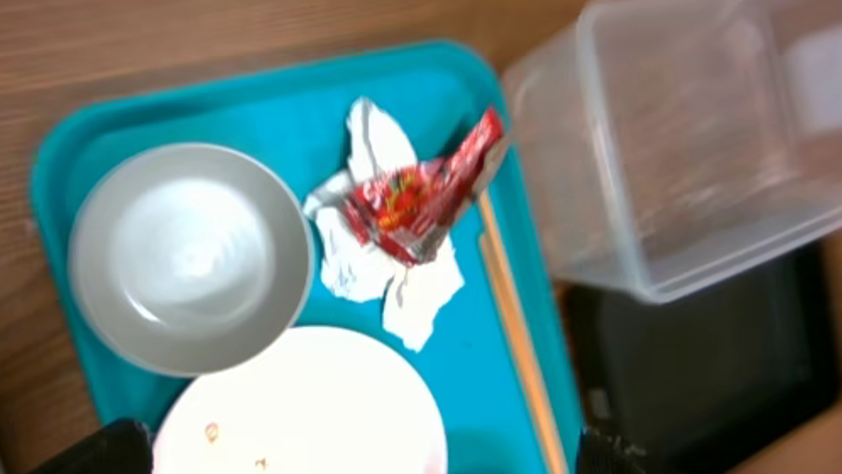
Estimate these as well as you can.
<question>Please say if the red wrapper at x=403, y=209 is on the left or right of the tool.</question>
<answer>Right, as far as I can tell.</answer>
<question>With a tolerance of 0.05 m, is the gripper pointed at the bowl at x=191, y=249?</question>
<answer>no</answer>
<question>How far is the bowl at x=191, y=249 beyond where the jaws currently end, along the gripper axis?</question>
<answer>Approx. 0.207 m.</answer>
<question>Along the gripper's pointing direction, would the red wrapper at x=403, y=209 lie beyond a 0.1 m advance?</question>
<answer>yes</answer>
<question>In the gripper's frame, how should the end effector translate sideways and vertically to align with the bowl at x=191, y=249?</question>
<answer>The sideways and vertical offset from the gripper's axis to the bowl at x=191, y=249 is 0.097 m left and 0.062 m down.</answer>
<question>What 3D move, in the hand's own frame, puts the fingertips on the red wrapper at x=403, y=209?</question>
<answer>Go 0.024 m right, 0.052 m down and 0.244 m forward.</answer>
